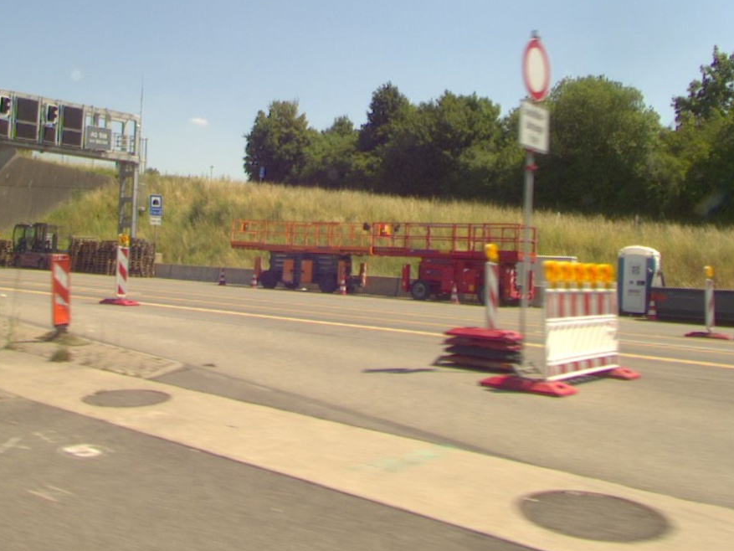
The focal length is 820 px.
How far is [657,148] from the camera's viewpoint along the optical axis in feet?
187

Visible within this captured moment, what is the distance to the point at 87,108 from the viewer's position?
4422 centimetres

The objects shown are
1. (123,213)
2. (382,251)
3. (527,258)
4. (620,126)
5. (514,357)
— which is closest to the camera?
(514,357)

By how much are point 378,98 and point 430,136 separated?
35.0 ft

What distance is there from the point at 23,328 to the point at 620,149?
163ft

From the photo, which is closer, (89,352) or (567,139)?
(89,352)

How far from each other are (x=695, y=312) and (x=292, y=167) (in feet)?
184

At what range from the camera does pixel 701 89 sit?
2398 inches

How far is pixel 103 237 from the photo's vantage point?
5157cm

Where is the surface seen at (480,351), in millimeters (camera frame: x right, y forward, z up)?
(1334, 10309, -858)

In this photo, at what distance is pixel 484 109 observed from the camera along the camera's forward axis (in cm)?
7332

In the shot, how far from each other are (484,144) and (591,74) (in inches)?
455

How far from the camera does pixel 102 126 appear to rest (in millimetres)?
45080

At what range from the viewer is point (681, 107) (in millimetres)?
60920

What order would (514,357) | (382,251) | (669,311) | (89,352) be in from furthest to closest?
(382,251) > (669,311) > (514,357) > (89,352)

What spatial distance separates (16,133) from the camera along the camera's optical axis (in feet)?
134

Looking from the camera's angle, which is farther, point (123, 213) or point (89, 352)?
point (123, 213)

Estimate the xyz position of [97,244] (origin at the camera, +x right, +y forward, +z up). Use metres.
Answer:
(-15.08, 44.52, 1.61)

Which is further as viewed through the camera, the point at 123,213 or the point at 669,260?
the point at 123,213

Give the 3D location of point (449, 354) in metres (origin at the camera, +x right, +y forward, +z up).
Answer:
(1.10, 11.73, -1.03)

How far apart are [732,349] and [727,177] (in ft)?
123

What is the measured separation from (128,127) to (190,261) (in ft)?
36.7

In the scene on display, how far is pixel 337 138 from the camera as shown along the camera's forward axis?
78836 millimetres
